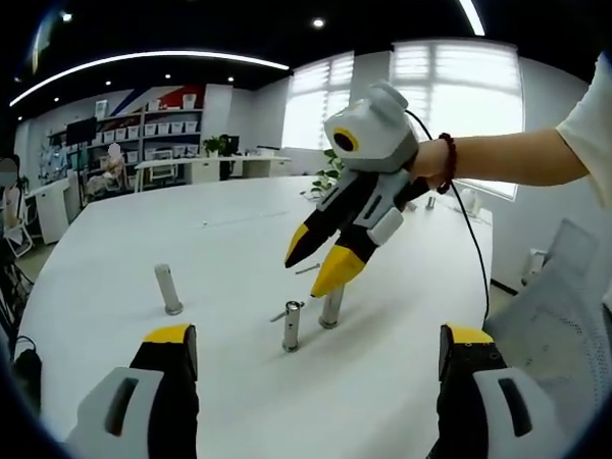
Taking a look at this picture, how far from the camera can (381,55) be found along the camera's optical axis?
6.992ft

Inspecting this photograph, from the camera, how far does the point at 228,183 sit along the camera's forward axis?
3.406 ft

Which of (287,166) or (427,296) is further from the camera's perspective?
(287,166)

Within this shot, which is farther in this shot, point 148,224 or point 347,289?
point 148,224

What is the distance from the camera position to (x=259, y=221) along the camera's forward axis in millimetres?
557

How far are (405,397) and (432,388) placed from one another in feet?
0.118

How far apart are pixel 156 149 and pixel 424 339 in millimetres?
5463

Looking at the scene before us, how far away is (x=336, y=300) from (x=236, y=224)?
0.373 m

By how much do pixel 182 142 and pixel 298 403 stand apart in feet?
17.775

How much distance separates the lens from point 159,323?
0.663 ft

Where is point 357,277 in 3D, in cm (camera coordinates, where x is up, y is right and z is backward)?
(-8.1, 8.7, -35.0)

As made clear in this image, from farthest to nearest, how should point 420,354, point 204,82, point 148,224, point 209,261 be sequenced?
point 204,82 → point 148,224 → point 209,261 → point 420,354

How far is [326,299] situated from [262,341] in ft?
0.286

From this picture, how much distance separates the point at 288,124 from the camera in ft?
13.330

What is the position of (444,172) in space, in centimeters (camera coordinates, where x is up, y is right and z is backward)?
(6.1, 14.6, -19.0)

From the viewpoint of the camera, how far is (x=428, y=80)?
1.808 m

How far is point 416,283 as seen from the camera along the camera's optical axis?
34.1 centimetres

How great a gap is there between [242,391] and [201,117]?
5549 mm

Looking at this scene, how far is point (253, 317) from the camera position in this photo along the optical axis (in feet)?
0.804

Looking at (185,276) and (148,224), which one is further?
(148,224)

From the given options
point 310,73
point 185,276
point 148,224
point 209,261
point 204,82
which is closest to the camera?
point 185,276

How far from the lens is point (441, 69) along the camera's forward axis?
1635 mm

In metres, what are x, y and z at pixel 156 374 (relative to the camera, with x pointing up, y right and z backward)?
(-0.051, -0.054, -0.050)
